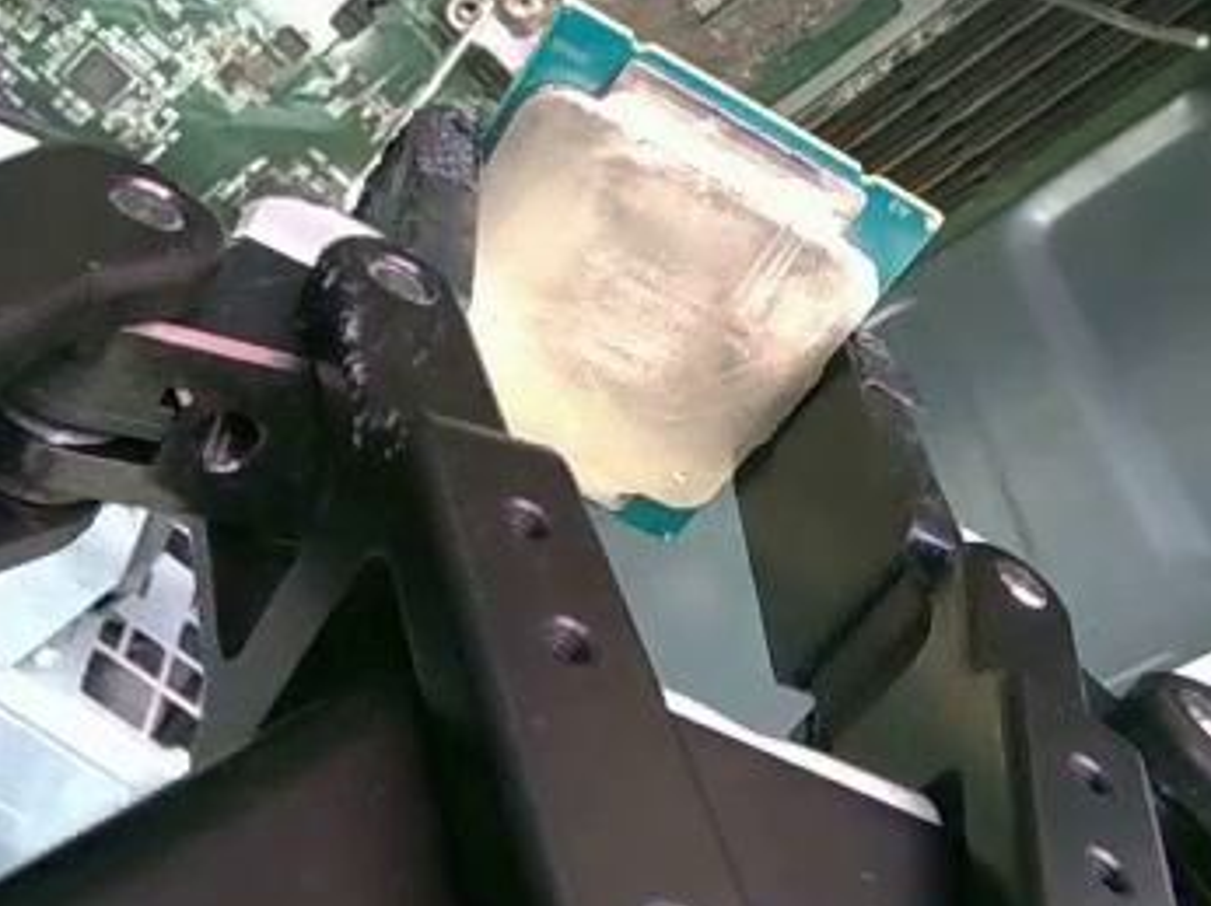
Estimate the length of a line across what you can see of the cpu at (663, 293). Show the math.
Real span ≈ 4.2 cm
Endpoints: (480, 185), (814, 383)
Span in the image = √((814 − 480)² + (383 − 185)²) = 388 px
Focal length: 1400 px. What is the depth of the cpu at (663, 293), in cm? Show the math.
Distance = focal length × real span / span in the image = 1400 × 4.2 / 388 = 15.2 cm
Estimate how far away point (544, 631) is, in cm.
7.8
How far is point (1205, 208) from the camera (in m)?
0.29
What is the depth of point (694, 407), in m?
0.15
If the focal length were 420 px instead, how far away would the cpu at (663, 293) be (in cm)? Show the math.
Distance = focal length × real span / span in the image = 420 × 4.2 / 388 = 4.5 cm
